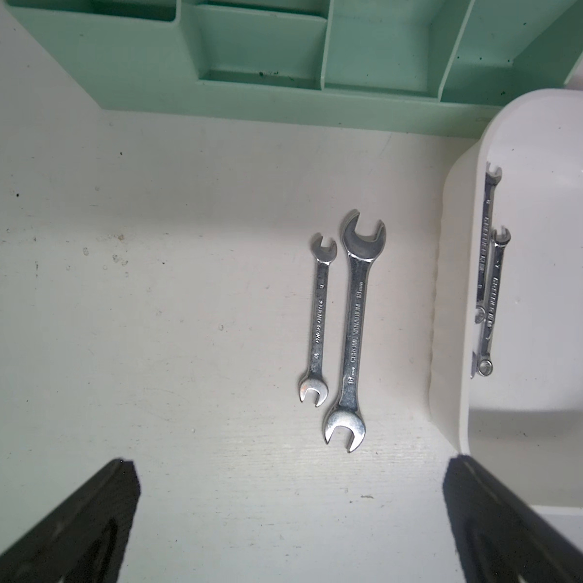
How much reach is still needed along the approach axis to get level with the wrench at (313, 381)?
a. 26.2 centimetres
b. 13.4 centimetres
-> b
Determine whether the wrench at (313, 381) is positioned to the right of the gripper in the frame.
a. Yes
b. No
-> a
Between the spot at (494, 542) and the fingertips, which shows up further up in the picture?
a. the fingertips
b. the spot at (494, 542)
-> a
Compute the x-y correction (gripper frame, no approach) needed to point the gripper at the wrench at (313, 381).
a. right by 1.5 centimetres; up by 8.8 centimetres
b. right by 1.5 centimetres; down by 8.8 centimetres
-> b
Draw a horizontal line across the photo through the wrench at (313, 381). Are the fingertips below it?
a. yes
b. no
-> a
